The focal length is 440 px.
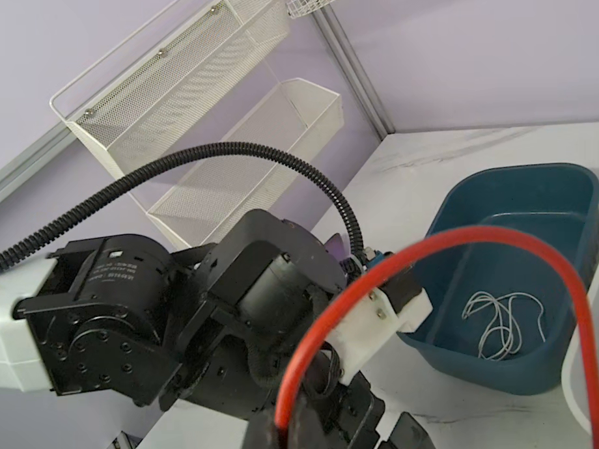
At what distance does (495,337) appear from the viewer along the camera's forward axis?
46.7 centimetres

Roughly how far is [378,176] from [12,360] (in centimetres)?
67.3

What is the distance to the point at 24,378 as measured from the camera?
23.6 cm

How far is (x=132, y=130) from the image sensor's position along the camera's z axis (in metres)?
0.511

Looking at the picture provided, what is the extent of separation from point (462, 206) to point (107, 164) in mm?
459

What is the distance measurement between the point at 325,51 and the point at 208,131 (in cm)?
29.5

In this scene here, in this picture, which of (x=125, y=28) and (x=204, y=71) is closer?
(x=204, y=71)

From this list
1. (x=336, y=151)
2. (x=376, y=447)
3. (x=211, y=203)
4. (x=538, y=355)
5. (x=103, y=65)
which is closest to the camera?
(x=376, y=447)

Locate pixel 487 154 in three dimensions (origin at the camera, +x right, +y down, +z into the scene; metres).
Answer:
(0.287, -0.104, 0.682)

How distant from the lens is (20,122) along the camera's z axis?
572mm

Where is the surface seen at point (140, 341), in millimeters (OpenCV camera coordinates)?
(-83, 56, 232)

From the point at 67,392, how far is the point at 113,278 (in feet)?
0.201

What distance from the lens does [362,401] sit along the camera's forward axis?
301mm

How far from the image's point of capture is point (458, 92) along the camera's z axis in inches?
29.88

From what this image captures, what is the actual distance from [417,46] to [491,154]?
217mm

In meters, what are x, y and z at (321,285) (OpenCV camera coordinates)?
(0.012, 0.030, 0.246)

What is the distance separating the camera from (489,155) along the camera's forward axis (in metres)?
0.680

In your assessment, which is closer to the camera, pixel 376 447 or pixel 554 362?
pixel 376 447

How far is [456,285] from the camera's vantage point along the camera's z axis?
53.9 cm

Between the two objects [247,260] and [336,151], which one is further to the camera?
[336,151]

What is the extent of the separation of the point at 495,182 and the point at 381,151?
34.2cm

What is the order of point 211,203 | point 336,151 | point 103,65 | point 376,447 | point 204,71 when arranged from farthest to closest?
1. point 336,151
2. point 211,203
3. point 103,65
4. point 204,71
5. point 376,447

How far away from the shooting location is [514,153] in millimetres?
646
